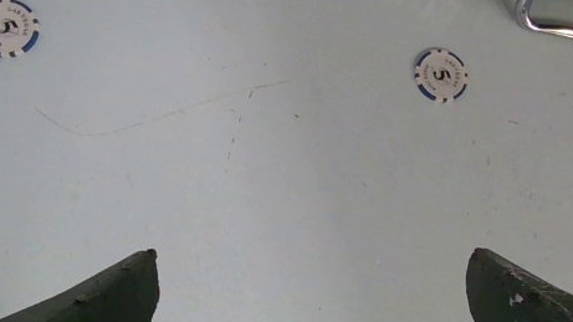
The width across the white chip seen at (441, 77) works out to 4.1 cm.
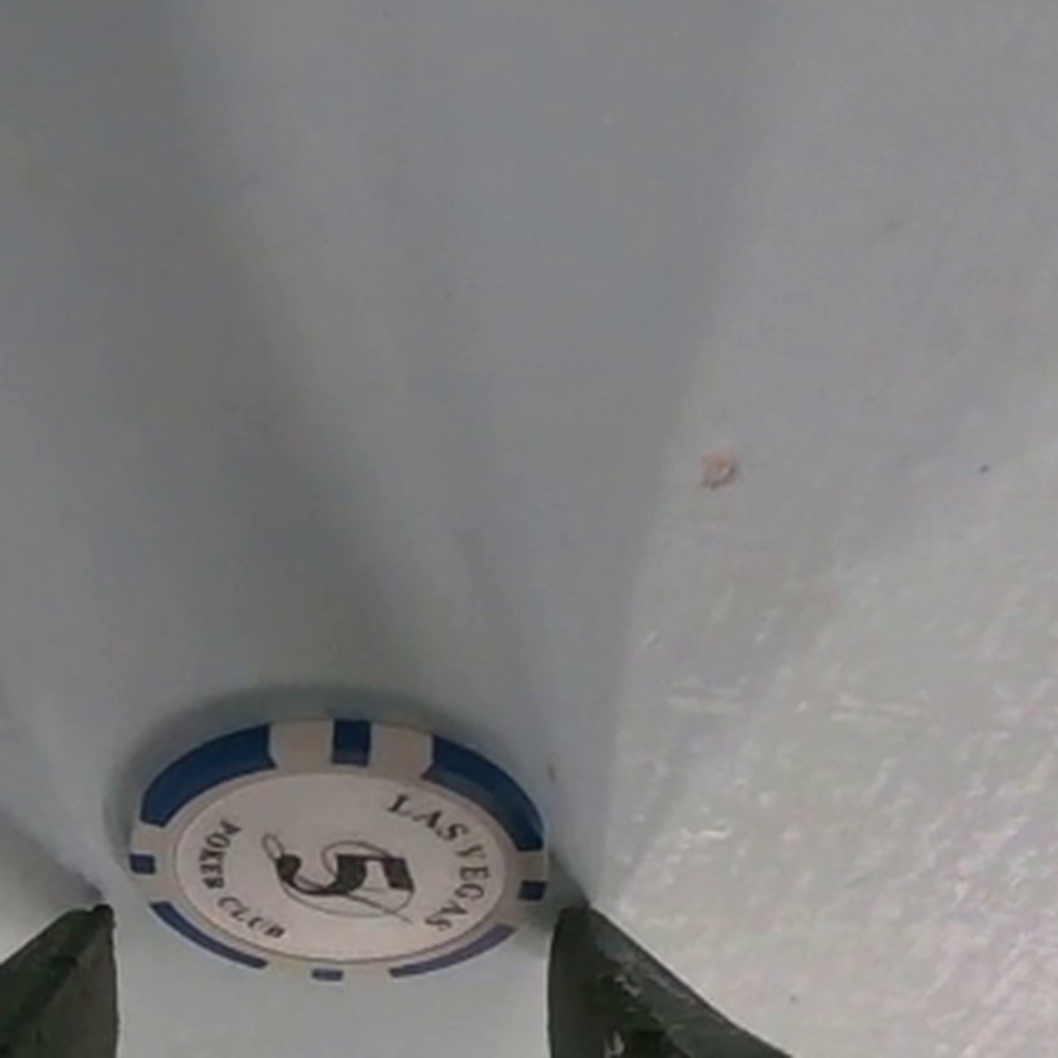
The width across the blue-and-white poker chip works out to 3.9 cm.
